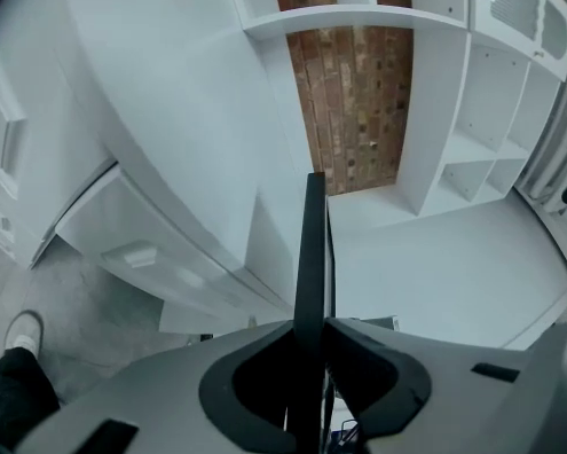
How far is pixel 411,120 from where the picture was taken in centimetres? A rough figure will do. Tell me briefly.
Roughly 50cm.
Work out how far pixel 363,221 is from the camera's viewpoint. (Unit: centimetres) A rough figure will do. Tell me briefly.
It's roughly 71cm from the lens.
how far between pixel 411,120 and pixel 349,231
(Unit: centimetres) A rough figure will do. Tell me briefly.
Just about 53cm.
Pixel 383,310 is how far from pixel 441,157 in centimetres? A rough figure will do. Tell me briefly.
Straight line: 72cm.
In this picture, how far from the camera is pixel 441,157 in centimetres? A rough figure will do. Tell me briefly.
I'd estimate 40cm.
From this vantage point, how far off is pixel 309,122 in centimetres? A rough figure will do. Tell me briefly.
Close to 65cm.
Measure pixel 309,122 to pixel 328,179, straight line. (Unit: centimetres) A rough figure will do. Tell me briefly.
Just about 32cm.
